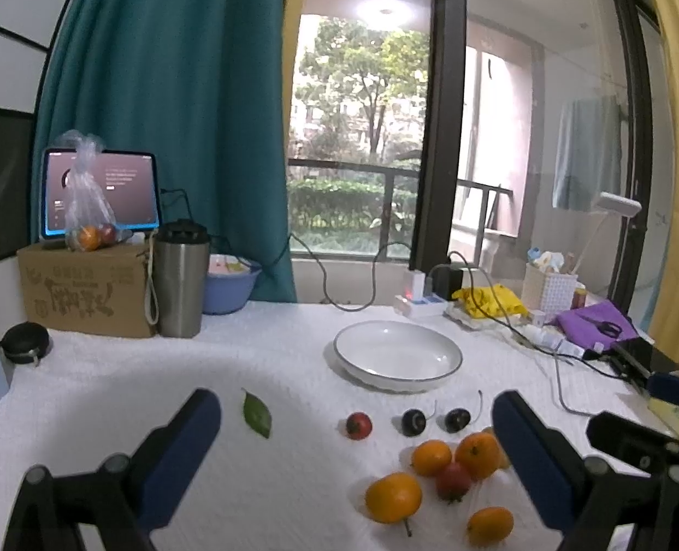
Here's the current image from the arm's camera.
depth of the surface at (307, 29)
About 0.659 meters
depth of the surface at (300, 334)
About 0.526 meters
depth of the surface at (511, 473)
About 0.245 meters
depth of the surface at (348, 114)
About 0.742 meters
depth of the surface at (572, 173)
About 0.850 meters
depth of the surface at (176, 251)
About 0.413 meters
